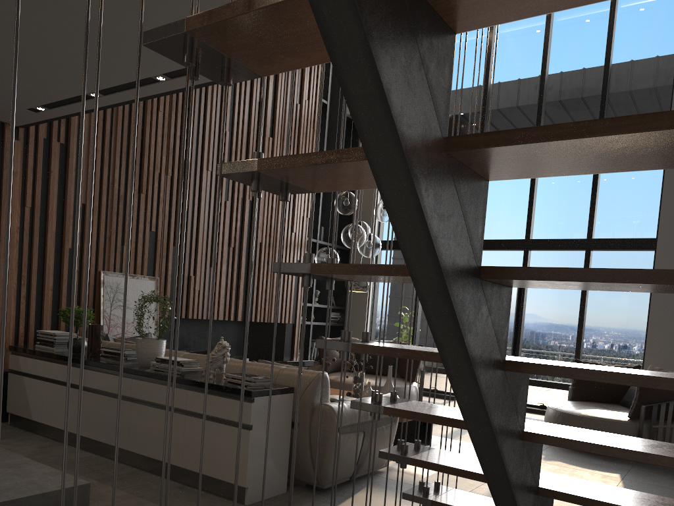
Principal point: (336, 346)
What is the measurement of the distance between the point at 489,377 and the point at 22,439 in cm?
434

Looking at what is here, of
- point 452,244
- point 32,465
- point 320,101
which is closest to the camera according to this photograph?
point 452,244

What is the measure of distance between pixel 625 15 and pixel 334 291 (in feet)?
19.1

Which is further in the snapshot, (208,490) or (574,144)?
(208,490)

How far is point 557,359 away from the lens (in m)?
8.36

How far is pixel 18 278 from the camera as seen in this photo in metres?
5.31

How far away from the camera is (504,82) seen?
28.8 ft

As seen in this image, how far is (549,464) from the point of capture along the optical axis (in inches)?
205

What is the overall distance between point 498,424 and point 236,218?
6494 mm

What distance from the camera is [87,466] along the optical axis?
4.02m

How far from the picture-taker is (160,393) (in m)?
3.91

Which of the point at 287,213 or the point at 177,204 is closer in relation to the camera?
the point at 177,204

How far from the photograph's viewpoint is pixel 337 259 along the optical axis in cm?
561

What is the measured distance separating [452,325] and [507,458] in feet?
1.85

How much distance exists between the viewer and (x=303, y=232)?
340 inches

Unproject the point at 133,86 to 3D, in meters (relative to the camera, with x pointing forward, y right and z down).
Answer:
(3.99, -1.41, -1.80)

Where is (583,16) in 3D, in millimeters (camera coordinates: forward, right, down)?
(8151, 3488, -4675)

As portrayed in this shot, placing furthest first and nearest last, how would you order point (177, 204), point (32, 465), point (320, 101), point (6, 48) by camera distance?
point (177, 204)
point (6, 48)
point (32, 465)
point (320, 101)

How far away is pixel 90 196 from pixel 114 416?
335 cm

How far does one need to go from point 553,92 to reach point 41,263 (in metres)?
7.25

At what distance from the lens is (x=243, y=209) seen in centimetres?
760

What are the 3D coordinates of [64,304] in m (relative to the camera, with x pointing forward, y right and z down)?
(5.65, -2.67, -0.42)

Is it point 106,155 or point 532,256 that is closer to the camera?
point 106,155
